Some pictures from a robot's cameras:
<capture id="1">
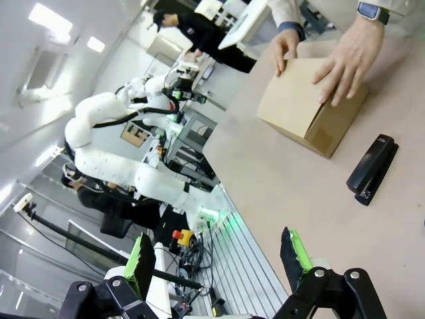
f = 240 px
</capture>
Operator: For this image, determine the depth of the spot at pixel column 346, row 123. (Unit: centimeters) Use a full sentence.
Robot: In camera coordinates, the spot at pixel column 346, row 123 has a depth of 44.4 centimeters.
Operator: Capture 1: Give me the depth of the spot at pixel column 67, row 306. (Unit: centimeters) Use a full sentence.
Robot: The camera sees the spot at pixel column 67, row 306 at a depth of 7.5 centimeters.
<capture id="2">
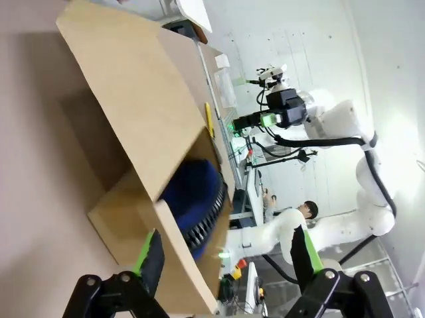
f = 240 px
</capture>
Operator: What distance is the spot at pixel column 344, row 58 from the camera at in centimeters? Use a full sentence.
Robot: The depth of the spot at pixel column 344, row 58 is 269.5 centimeters.
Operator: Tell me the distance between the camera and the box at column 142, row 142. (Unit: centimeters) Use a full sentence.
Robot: Relative to the camera, the box at column 142, row 142 sits at a depth of 21.1 centimeters.
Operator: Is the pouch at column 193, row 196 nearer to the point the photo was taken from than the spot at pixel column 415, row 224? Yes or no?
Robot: yes
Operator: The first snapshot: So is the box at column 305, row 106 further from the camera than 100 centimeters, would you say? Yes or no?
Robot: no
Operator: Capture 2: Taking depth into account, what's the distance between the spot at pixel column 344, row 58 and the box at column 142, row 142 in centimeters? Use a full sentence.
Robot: Measured point to point, the spot at pixel column 344, row 58 and the box at column 142, row 142 are 337.8 centimeters apart.
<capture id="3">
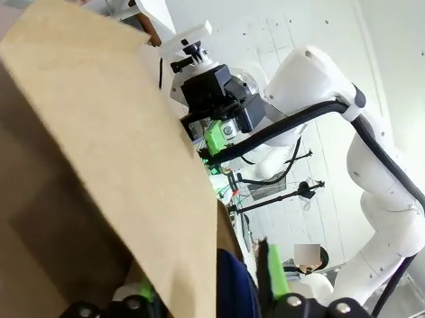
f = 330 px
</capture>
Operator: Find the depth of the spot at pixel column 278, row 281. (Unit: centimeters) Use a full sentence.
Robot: Measured from the camera, the spot at pixel column 278, row 281 is 11.8 centimeters away.
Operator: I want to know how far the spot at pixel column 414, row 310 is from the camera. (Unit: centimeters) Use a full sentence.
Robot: The distance from the camera to the spot at pixel column 414, row 310 comes out to 269.8 centimeters.
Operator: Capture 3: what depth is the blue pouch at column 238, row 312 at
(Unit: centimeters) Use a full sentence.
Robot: Relative to the camera, the blue pouch at column 238, row 312 sits at a depth of 25.9 centimeters.
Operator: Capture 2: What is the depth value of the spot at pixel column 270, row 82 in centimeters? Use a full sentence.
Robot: The spot at pixel column 270, row 82 has a depth from the camera of 59.8 centimeters.
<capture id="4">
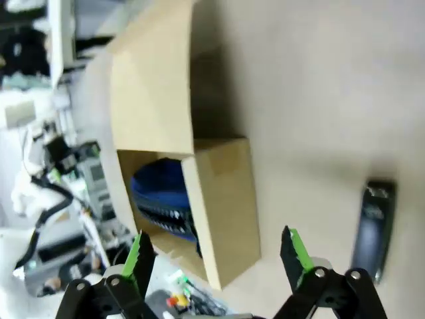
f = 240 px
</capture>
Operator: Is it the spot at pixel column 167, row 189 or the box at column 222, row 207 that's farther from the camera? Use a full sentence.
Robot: Given the spot at pixel column 167, row 189 and the box at column 222, row 207, the farther one from the lens is the spot at pixel column 167, row 189.
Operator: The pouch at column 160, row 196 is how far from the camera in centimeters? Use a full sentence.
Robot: Measured from the camera, the pouch at column 160, row 196 is 31.6 centimeters away.
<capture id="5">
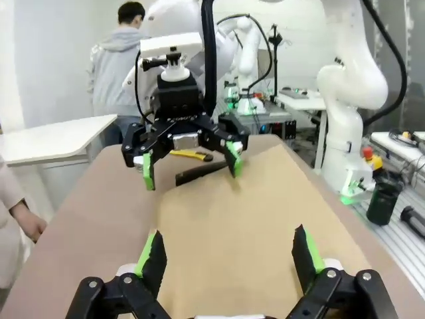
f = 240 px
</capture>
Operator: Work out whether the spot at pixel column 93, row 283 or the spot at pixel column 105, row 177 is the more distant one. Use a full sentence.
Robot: Of the spot at pixel column 93, row 283 and the spot at pixel column 105, row 177, the more distant from the viewpoint is the spot at pixel column 105, row 177.
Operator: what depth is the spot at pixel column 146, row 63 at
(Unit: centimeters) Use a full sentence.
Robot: In this image, the depth of the spot at pixel column 146, row 63 is roughly 28.9 centimeters.
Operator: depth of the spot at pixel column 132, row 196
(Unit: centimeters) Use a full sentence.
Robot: Relative to the camera, the spot at pixel column 132, row 196 sits at a depth of 47.8 centimeters.
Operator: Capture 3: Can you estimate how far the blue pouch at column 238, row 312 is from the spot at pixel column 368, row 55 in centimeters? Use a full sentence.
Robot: Going straight from the spot at pixel column 368, row 55 to the blue pouch at column 238, row 312 covers 339.1 centimeters.
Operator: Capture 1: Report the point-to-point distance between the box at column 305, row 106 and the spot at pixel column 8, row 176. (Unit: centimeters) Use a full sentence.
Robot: The actual distance between the box at column 305, row 106 and the spot at pixel column 8, row 176 is close to 367.1 centimeters.
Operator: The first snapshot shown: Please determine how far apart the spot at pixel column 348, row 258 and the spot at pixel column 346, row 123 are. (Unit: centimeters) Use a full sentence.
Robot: Between the spot at pixel column 348, row 258 and the spot at pixel column 346, row 123, the distance is 26.9 centimeters.
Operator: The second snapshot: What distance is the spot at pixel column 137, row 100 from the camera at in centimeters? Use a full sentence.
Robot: The estimated depth of the spot at pixel column 137, row 100 from the camera is 22.6 centimeters.
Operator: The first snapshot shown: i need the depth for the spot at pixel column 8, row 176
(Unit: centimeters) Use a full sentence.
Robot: The spot at pixel column 8, row 176 sits 252.0 centimeters from the camera.
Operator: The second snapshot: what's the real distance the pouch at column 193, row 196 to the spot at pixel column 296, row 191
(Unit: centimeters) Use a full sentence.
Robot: The distance of the pouch at column 193, row 196 from the spot at pixel column 296, row 191 is about 363.8 centimeters.
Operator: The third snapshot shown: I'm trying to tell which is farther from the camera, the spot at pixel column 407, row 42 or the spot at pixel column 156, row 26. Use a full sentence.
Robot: Looking at the spot at pixel column 407, row 42 and the spot at pixel column 156, row 26, the one further back is the spot at pixel column 156, row 26.
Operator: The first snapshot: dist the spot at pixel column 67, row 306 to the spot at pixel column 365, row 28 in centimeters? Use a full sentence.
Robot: The Euclidean distance from the spot at pixel column 67, row 306 to the spot at pixel column 365, row 28 measures 51.8 centimeters.
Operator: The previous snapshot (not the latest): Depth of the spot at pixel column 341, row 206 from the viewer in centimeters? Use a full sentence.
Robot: The spot at pixel column 341, row 206 has a depth from the camera of 22.5 centimeters.
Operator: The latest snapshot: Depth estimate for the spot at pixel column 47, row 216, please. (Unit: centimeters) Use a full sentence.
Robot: From where the picture was taken, the spot at pixel column 47, row 216 is about 139.1 centimeters away.
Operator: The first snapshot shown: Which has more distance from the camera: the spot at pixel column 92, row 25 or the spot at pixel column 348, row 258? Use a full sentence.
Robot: Measured from the camera, the farther of the spot at pixel column 348, row 258 and the spot at pixel column 92, row 25 is the spot at pixel column 92, row 25.
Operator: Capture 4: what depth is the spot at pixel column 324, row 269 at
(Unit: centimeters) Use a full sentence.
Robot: From where the picture was taken, the spot at pixel column 324, row 269 is about 9.7 centimeters away.
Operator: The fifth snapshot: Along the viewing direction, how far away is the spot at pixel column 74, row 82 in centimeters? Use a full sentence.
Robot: The z-distance from the camera to the spot at pixel column 74, row 82 is 200.2 centimeters.
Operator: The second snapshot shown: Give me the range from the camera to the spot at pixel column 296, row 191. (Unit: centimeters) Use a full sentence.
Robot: The depth of the spot at pixel column 296, row 191 is 366.8 centimeters.
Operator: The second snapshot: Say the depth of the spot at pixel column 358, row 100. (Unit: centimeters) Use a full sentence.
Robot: The range from the camera to the spot at pixel column 358, row 100 is 287.9 centimeters.
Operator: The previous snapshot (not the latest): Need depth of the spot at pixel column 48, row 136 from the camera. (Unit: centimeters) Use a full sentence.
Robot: The distance from the camera to the spot at pixel column 48, row 136 comes out to 46.2 centimeters.
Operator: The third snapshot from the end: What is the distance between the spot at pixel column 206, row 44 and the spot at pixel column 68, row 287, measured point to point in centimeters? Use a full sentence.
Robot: From the spot at pixel column 206, row 44 to the spot at pixel column 68, row 287 it is 309.9 centimeters.
